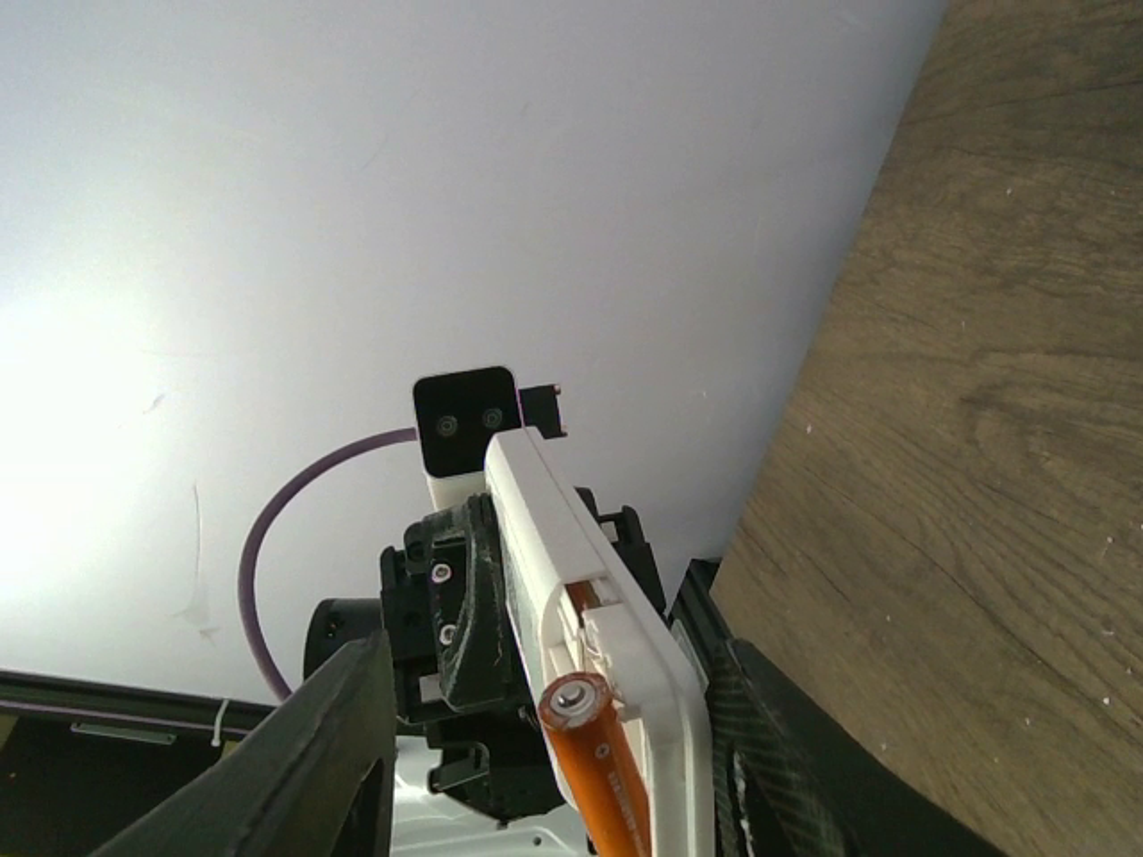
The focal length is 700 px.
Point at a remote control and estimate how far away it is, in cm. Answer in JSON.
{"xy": [568, 538], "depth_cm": 13.6}
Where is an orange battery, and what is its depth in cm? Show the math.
Position in the image: (599, 770)
Opposite edges: (565, 780), (632, 756)
Size in the image = sqrt((632 - 565)**2 + (780 - 756)**2) = 71 px
True size ~ 1.0 cm
Distance = focal length * true size / size in the image = 700 * 1.0 / 71 = 9.9 cm
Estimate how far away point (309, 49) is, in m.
0.558
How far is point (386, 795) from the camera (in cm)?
9.0
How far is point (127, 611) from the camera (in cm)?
72.3
